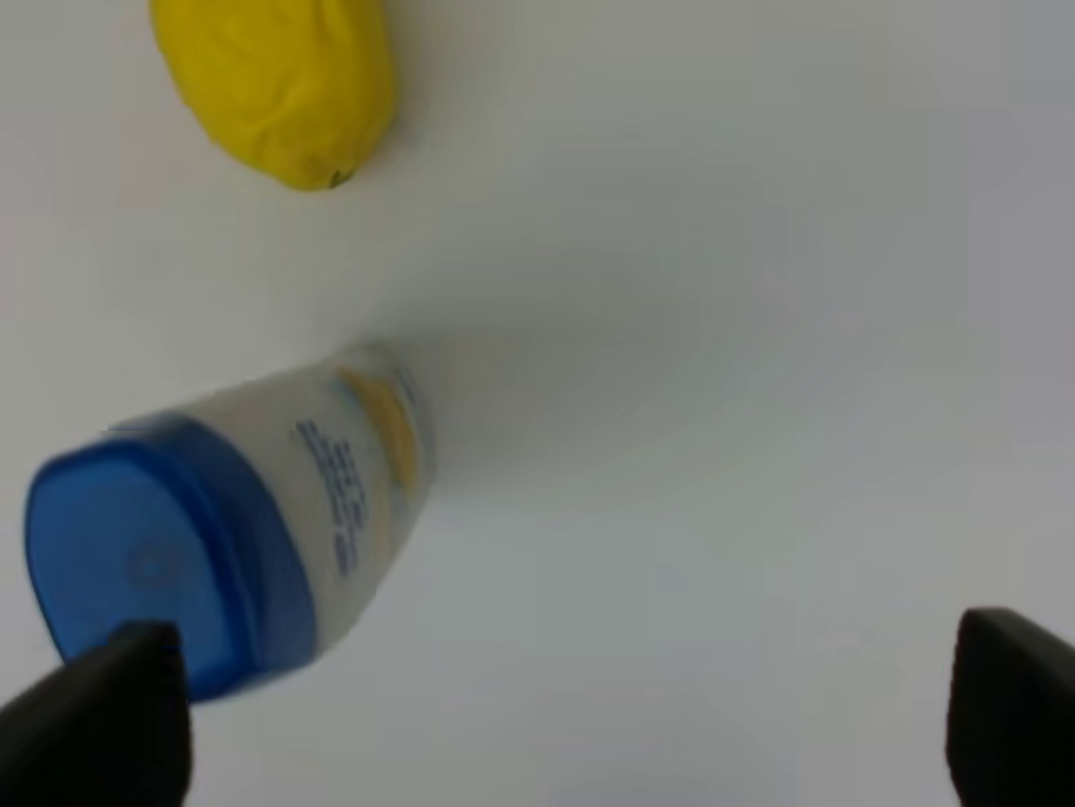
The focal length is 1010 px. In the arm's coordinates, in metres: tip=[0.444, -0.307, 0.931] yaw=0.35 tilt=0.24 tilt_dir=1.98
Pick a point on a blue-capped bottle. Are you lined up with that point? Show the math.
Blue-capped bottle: at (244, 516)
Going straight down, the gripper lands at: (557, 410)
Gap right in the image ≈ -0.053 m
Gap up in the image ≈ 0.007 m (measured in the arm's xy plane; from this camera angle, the point appears below the landing spot)
Image right, in the arm's axes = (cos(yaw), sin(yaw)) = (cos(0.35), sin(0.35)) = (0.939, 0.343)
Image up, in the arm's axes = (-sin(yaw), cos(yaw)) = (-0.343, 0.939)
Move = gap right × image right + gap up × image up = -0.053 × (0.939, 0.343) + 0.007 × (-0.343, 0.939) = (-0.052, -0.012) m
New position = tip + move = (0.444, -0.307) + (-0.052, -0.012) = (0.392, -0.319) m
Distance to move = √((-0.052)² + (-0.012)²) = 0.053 m
Lined up (within 0.02 m)? 0.053 ≥ 0.02, so no
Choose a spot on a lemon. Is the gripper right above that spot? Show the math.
Lemon: at (286, 79)
Going straight down, the gripper lands at: (557, 410)
Gap right in the image ≈ -0.070 m
Gap up in the image ≈ 0.094 m
Image right, in the arm's axes = (cos(yaw), sin(yaw)) = (cos(0.35), sin(0.35)) = (0.939, 0.343)
Image up, in the arm's axes = (-sin(yaw), cos(yaw)) = (-0.343, 0.939)
Move = gap right × image right + gap up × image up = -0.070 × (0.939, 0.343) + 0.094 × (-0.343, 0.939) = (-0.098, 0.064) m
New position = tip + move = (0.444, -0.307) + (-0.098, 0.064) = (0.346, -0.243) m
Distance to move = √((-0.098)² + 0.064²) = 0.117 m
Lined up (within 0.02 m)? 0.117 ≥ 0.02, so no
